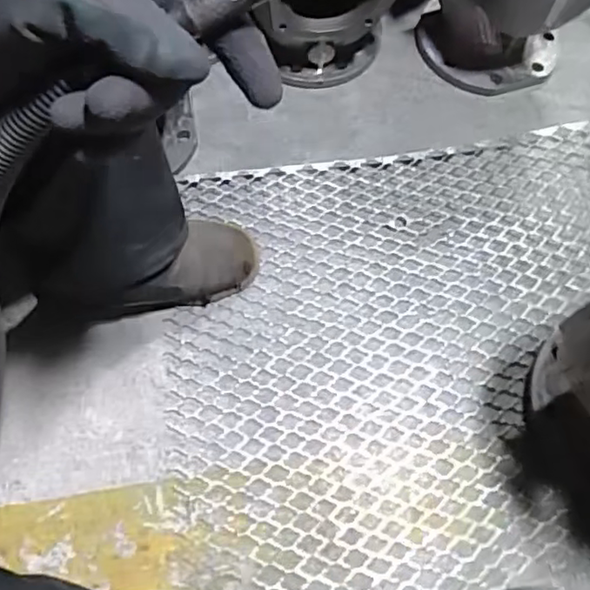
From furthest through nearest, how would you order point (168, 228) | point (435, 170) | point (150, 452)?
point (435, 170)
point (150, 452)
point (168, 228)

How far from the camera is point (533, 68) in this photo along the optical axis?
0.853 metres

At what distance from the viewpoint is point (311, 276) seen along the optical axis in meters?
0.759

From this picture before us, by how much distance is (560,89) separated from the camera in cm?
86.1

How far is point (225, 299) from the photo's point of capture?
2.451 feet

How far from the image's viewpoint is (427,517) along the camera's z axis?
675 millimetres

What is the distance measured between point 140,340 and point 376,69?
523mm

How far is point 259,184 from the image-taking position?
0.792 metres

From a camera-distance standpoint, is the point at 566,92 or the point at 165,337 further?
the point at 566,92

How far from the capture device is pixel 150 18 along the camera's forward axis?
0.224 meters

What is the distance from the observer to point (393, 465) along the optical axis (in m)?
0.693

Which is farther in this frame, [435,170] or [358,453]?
[435,170]

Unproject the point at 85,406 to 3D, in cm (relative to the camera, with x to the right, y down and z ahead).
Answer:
(-24.2, 12.4, 70.6)

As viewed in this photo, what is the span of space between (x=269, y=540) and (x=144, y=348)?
25.0 cm

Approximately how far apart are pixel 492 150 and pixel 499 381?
1.017ft

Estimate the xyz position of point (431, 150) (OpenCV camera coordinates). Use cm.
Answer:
(18.7, -20.1, 81.1)

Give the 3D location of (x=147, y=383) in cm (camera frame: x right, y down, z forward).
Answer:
(-17.3, 9.9, 71.5)

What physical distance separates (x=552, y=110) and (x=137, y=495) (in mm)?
746

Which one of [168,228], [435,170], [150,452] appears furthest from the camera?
[435,170]

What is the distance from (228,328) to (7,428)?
0.273 metres

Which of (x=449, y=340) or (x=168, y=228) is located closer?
(x=168, y=228)

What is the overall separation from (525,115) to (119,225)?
1.998 ft

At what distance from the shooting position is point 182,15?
240mm
